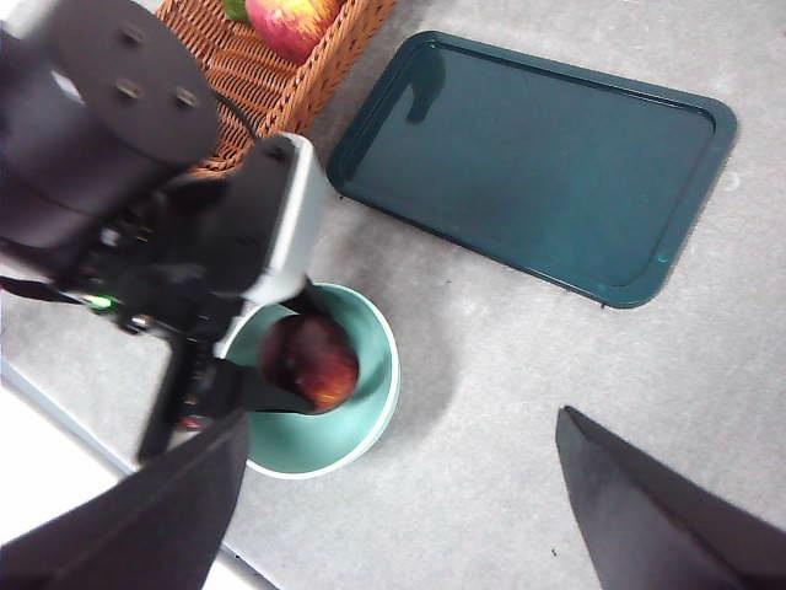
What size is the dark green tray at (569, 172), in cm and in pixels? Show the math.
Physical size ≈ 26.8 cm
Edges: (374, 88), (695, 215)
Size in pixels = √((695 − 374)² + (215 − 88)²) = 345 px
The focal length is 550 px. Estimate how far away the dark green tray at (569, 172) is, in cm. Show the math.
Distance from the camera = focal length × physical size ÷ size in pixels = 550 × 26.8 ÷ 345 = 42.7 cm
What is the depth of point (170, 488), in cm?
8.8
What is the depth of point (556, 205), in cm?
38.6
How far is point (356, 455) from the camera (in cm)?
30.6
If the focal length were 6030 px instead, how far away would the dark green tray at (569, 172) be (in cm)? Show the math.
Distance from the camera = focal length × physical size ÷ size in pixels = 6030 × 26.8 ÷ 345 = 468.4 cm
